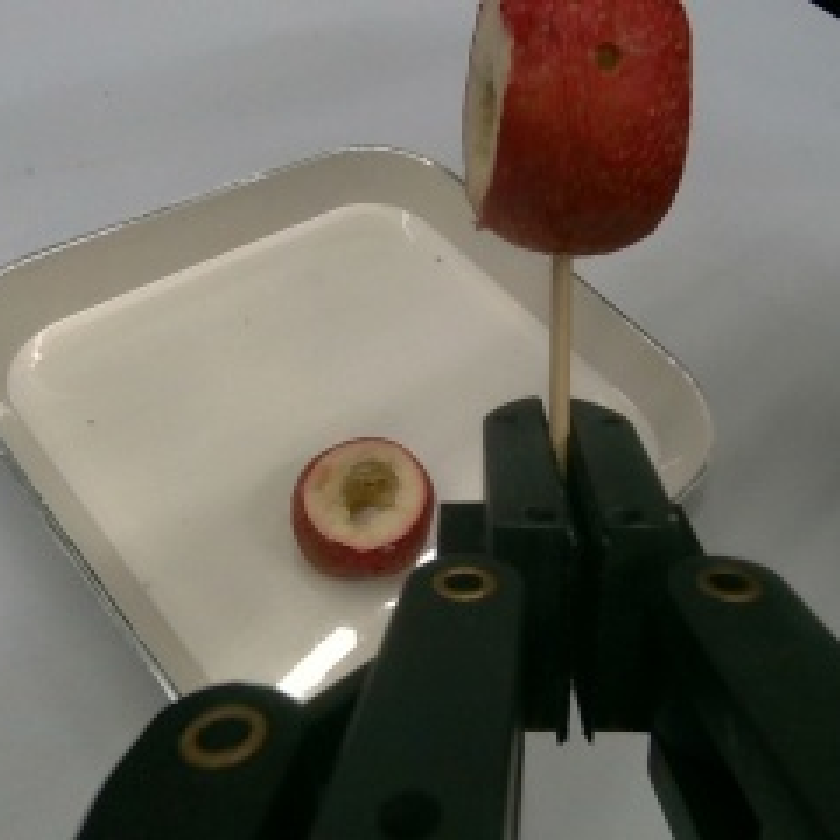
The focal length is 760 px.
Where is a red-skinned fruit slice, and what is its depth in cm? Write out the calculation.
Position in the image: (362, 495)
Edges: (364, 439), (364, 575)
Apparent span = 575 − 439 = 136 px
Actual span ≈ 3.1 cm
Distance = focal length × actual span / apparent span = 760 × 3.1 / 136 = 17.3 cm
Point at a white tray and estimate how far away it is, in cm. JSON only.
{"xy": [299, 313], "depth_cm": 21.7}
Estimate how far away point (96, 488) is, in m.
0.17
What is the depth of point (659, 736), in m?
0.08
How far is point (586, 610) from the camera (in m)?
0.08
